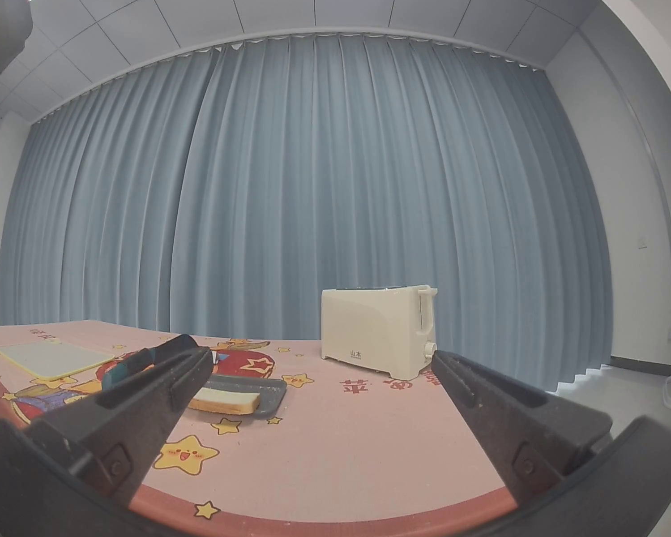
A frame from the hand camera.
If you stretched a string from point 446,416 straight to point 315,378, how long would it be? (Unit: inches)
Approximately 8.6 inches.

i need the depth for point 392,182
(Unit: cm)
Roughly 118.4 centimeters from the viewpoint.

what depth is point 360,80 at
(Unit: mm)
Looks like 1206 millimeters.

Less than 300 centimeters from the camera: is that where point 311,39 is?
yep

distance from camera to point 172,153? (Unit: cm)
Somewhere near 117.1 centimeters.

